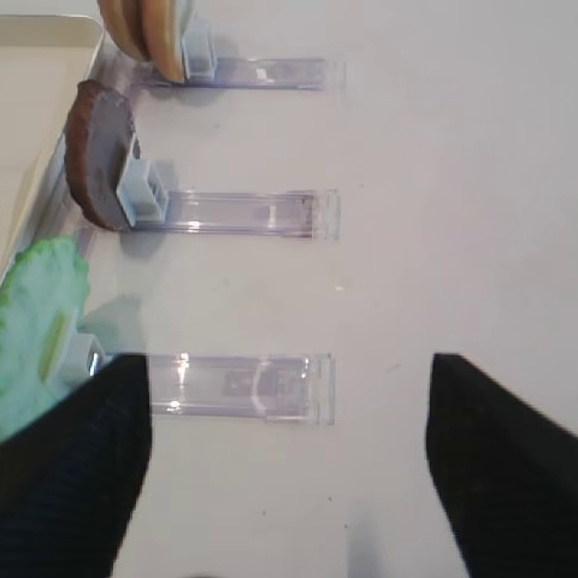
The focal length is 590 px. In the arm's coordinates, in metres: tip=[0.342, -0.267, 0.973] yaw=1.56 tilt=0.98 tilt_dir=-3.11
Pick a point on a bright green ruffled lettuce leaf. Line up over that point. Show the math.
Bright green ruffled lettuce leaf: at (28, 331)
Where the gripper would land: (309, 553)
Error right in the picture ~ -0.125 m
Error up in the picture ~ 0.080 m
Picture right, in the arm's axes = (cos(yaw), sin(yaw)) = (cos(1.56), sin(1.56)) = (0.011, 1.000)
Picture up, in the arm's axes = (-sin(yaw), cos(yaw)) = (-1.000, 0.011)
Move = error right * picture right + error up * picture up = -0.125 * (0.011, 1.000) + 0.080 * (-1.000, 0.011) = (-0.081, -0.124) m
Target = tip + move = (0.342, -0.267) + (-0.081, -0.124) = (0.261, -0.391) m
Length of the move = sqrt((-0.081)**2 + (-0.124)**2) = 0.148 m
Lined up already (within 0.02 m)? 0.148 >= 0.02, so no
